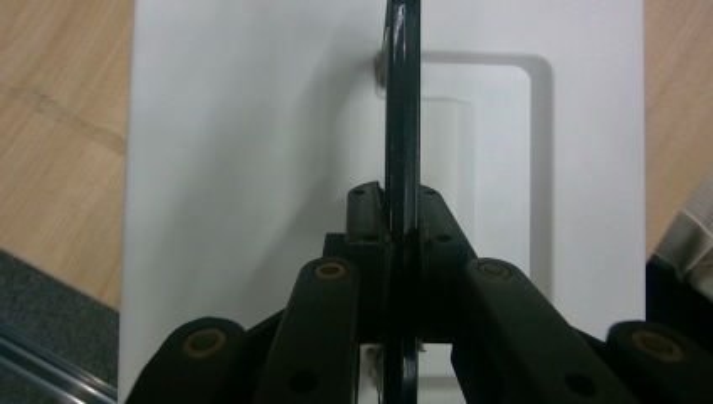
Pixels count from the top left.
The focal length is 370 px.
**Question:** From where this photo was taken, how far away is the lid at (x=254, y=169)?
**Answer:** 18 cm

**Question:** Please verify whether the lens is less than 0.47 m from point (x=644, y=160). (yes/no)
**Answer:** yes

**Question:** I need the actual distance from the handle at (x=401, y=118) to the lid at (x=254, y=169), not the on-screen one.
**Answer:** 11 cm

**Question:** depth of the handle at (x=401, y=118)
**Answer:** 9 cm

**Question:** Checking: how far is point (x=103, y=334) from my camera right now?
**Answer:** 93 cm

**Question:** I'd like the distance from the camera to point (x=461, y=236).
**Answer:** 8 cm

